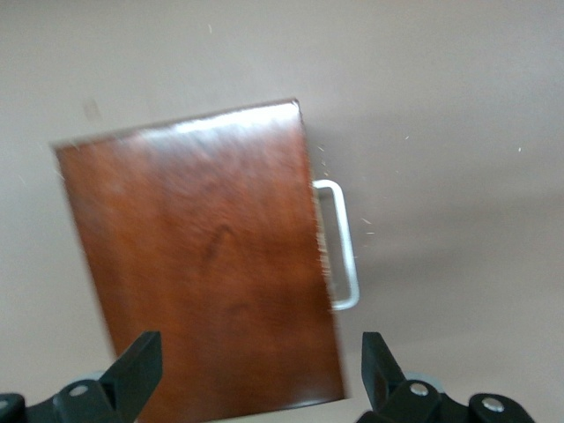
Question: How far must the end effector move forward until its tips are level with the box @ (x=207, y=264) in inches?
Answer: 8.0 inches

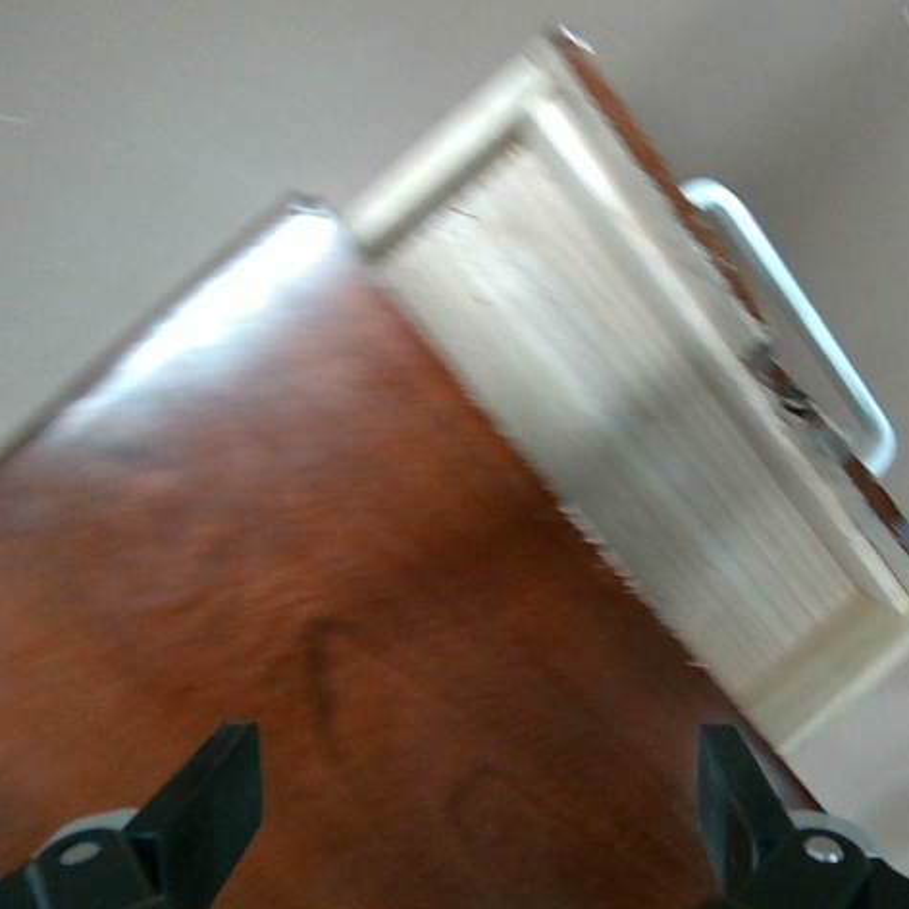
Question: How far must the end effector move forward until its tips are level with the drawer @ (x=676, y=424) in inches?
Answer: 8.5 inches

